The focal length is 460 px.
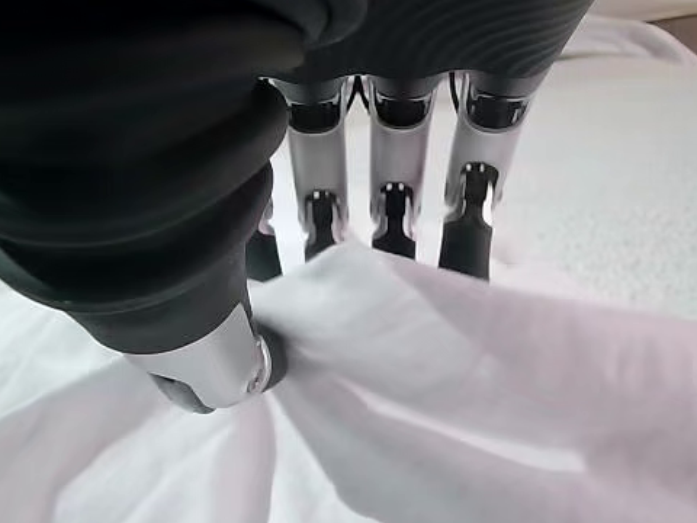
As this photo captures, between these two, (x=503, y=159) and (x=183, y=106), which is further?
(x=503, y=159)

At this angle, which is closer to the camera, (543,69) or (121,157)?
(121,157)

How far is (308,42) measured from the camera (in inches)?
2.57

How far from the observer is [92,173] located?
5.4 centimetres

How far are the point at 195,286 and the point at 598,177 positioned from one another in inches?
17.35

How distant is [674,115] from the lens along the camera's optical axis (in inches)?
20.65

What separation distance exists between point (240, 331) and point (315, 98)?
0.073 m

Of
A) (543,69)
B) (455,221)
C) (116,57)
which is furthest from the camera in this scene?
(455,221)

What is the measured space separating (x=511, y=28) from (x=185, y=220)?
7.0 centimetres

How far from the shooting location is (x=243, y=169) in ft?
0.219

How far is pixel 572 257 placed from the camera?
0.335 meters

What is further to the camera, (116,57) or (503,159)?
(503,159)

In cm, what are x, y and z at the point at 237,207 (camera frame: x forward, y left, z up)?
(7.5, 1.8, 0.9)

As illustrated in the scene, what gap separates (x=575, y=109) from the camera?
0.566 m

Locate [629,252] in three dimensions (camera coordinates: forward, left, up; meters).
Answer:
(0.336, -0.203, 0.006)

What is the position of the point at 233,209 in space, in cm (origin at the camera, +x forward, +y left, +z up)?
(7.4, 1.9, 0.8)

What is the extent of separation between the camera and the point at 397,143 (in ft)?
0.506

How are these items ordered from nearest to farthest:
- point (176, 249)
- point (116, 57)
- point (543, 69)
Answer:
point (116, 57), point (176, 249), point (543, 69)

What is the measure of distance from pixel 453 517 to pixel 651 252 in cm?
25.9

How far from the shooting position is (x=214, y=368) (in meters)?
0.094

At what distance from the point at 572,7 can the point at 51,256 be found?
0.097 m

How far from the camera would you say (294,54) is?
2.47 inches
